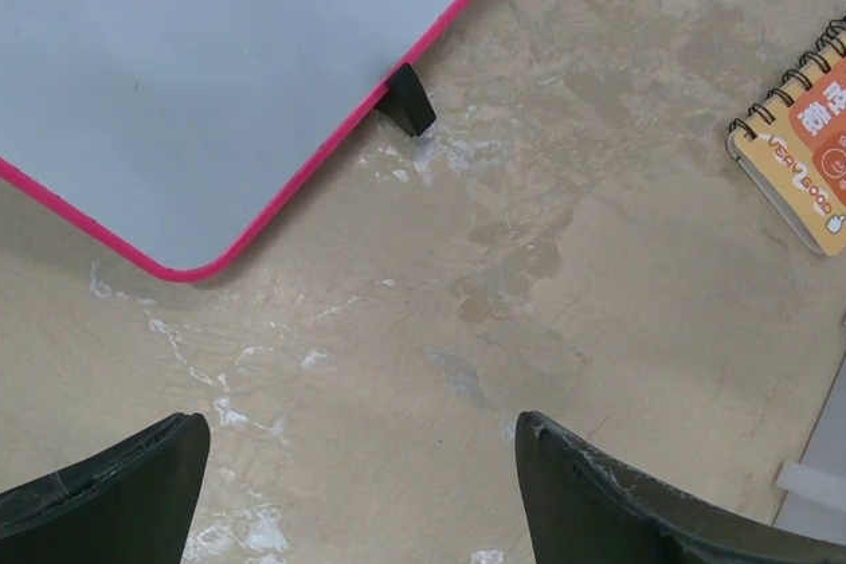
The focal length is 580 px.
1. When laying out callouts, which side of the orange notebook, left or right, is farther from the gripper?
right
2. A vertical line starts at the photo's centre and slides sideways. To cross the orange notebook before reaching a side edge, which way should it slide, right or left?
right
